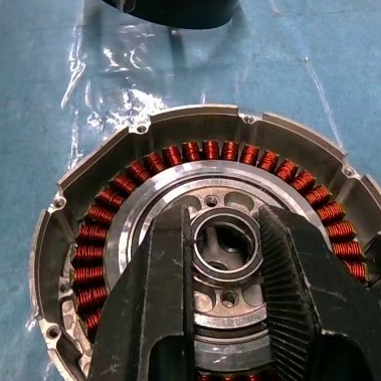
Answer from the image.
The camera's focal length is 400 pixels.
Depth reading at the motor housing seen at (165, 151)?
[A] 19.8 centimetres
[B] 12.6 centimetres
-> [B] 12.6 centimetres
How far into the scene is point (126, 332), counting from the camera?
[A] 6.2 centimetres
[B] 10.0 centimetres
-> [A] 6.2 centimetres
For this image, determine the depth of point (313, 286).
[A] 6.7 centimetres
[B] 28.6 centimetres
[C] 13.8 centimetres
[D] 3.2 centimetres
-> [A] 6.7 centimetres
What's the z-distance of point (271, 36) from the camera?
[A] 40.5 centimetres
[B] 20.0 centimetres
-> [B] 20.0 centimetres
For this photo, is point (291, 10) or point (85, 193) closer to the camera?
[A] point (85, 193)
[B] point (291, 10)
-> [A] point (85, 193)
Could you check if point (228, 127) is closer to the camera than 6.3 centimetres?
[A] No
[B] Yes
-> [A] No
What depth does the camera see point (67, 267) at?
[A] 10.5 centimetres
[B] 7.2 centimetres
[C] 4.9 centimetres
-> [A] 10.5 centimetres
